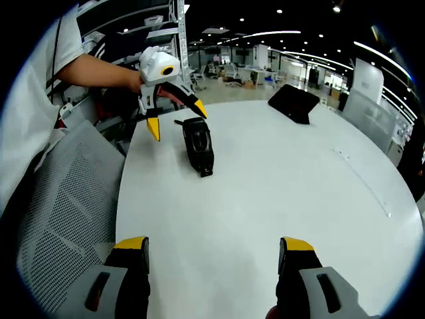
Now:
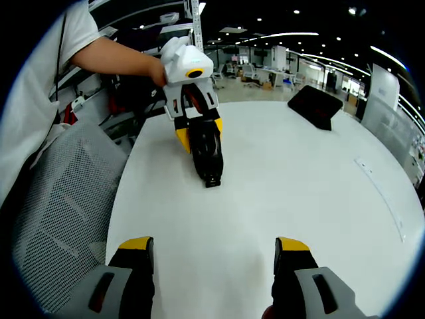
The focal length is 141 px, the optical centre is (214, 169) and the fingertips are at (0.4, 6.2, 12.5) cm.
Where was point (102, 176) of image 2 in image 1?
[103, 176]
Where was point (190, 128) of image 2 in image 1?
[184, 127]
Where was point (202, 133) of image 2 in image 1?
[196, 132]
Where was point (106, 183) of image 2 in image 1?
[108, 183]
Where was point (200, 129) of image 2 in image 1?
[194, 129]
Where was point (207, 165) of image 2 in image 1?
[200, 158]
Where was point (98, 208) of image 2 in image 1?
[102, 208]
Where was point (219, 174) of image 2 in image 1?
[211, 165]
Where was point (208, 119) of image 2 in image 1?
[200, 120]
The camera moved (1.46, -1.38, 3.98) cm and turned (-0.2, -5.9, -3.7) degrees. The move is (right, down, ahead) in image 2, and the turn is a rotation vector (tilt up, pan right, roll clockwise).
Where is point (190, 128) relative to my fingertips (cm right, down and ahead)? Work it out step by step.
Match in image 1: (184, 127)
Lens distortion: small
Corrected for the turn = (184, 127) rotated by (0.2, 5.9, 3.7) degrees = (202, 126)
Parallax in x = 202 - 190 = 12 px
Pixels from centre = 202 - 214 = -12 px
Depth = (focal length * move right - pixels from centre * move ahead) / parallax = (141 * 1.46 - (-12) * 3.98) / 12 = (205.86 - (-47.76)) / 12 = 253.62 / 12 = 21.1 cm
Right of the camera ~ -3.8 cm
Down from the camera ~ -6.4 cm
From the fingertips = (right, down, depth) - fingertips = (-3.8, -6.4, 21.1) - (0.4, 6.2, 12.5) = (-4.2, -12.6, 8.6) cm
Would closing now pinch that exact spot? no
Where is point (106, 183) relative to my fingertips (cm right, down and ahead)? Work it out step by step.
Match in image 1: (108, 183)
Lens distortion: large, but it mostly cancels out here
Corrected for the turn = (108, 183) rotated by (0.2, 5.9, 3.7) degrees = (129, 176)
Parallax in x = 129 - 106 = 23 px
Pixels from centre = 129 - 214 = -85 px
Depth = (focal length * move right - pixels from centre * move ahead) / parallax = (141 * 1.46 - (-85) * 3.98) / 23 = (205.86 - (-338.3)) / 23 = 544.16 / 23 = 23.7 cm
Right of the camera ~ -23.3 cm
Down from the camera ~ 3.1 cm
From the fingertips = (right, down, depth) - fingertips = (-23.3, 3.1, 23.7) - (0.4, 6.2, 12.5) = (-23.7, -3.1, 11.2) cm
Would closing now pinch that exact spot? no
